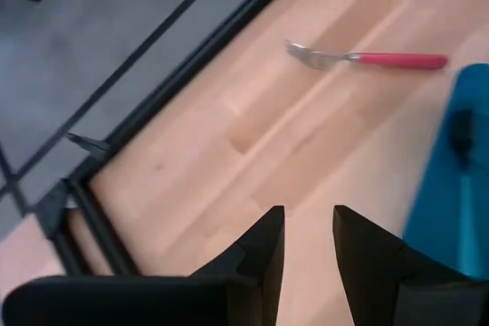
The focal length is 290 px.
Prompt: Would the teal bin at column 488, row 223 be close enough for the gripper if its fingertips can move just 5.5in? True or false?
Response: False

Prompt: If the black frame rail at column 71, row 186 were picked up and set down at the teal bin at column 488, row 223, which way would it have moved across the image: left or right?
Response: Right

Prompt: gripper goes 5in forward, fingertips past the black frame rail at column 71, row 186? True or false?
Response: False

